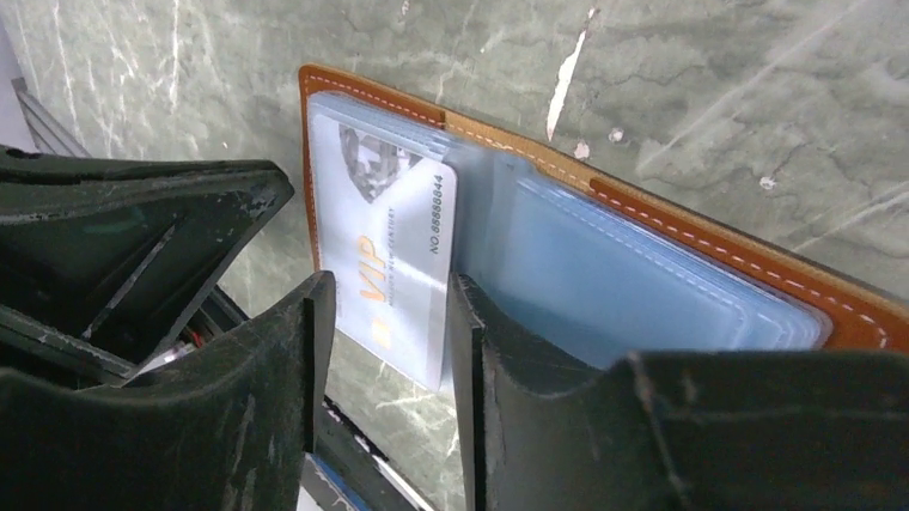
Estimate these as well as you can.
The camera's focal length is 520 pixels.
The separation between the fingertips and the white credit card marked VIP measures 29 millimetres.
